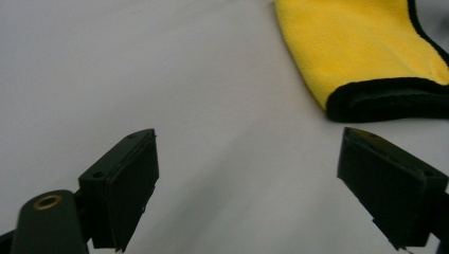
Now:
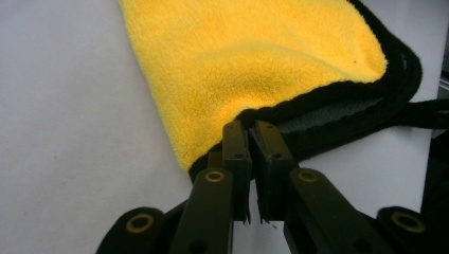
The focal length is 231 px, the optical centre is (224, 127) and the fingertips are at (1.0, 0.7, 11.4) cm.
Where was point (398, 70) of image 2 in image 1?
out of view
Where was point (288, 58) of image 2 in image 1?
[386, 63]
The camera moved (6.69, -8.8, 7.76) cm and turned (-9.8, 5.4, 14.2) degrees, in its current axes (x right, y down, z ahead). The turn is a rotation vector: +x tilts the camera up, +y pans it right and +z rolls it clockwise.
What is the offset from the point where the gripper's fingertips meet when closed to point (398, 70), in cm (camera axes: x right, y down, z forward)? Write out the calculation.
Match in image 1: out of view, so can't triangulate
Depth by eye ~ 15.5 cm
Right of the camera = (x - centre x) * depth / focal length = (398 - 224) * 15.5 / 231 = 11.7 cm
Down from the camera = (y - centre y) * depth / focal length = (70 - 127) * 15.5 / 231 = -3.8 cm
From the fingertips = (right, down, depth) - fingertips = (11.7, -3.8, 15.5) - (1.0, 0.7, 11.4) = (10.7, -4.5, 4.1) cm
Is that point where the fingertips would close? no
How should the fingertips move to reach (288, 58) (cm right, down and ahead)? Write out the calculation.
Match in image 1: (386, 63)
Lens distortion: small
Corrected for the turn = (386, 63) rotated by (9.8, -5.4, -14.2) degrees = (341, -14)
Disparity in y = -14 - 58 = -72 px
Pixels from centre = -14 - 127 = -141 px
Depth = (focal length * move down - pixels from centre * move ahead) / disparity = (231 * (-8.8) - (-141) * 7.76) / (-72) = (-2032.8 - (-1094.16)) / (-72) = -938.64 / (-72) = 13.0 cm
Right of the camera = (x - centre x) * depth / focal length = (288 - 224) * 13.0 / 231 = 3.6 cm
Down from the camera = (y - centre y) * depth / focal length = (58 - 127) * 13.0 / 231 = -3.9 cm
From the fingertips = (right, down, depth) - fingertips = (3.6, -3.9, 13.0) - (1.0, 0.7, 11.4) = (2.6, -4.6, 1.6) cm
Is that point where the fingertips would close? no
